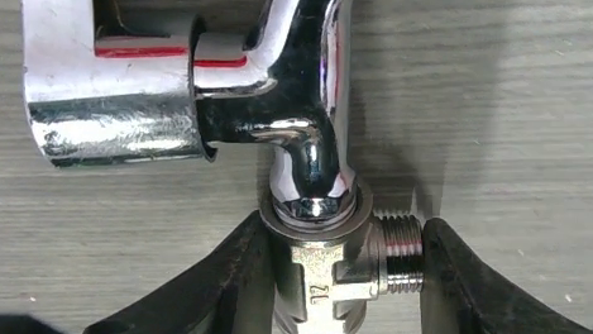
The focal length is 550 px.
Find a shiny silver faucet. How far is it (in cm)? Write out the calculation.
Location: (148, 89)
Edge pixels: (28, 111), (350, 90)
Apparent size = √((350 − 28)² + (111 − 90)²) = 323 px
Physical size ≈ 5.8 cm
Depth = focal length × physical size ÷ apparent size = 550 × 5.8 ÷ 323 = 9.9 cm
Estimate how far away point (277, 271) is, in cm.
12.9
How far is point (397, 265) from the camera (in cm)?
13.0
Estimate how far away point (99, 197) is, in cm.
14.6
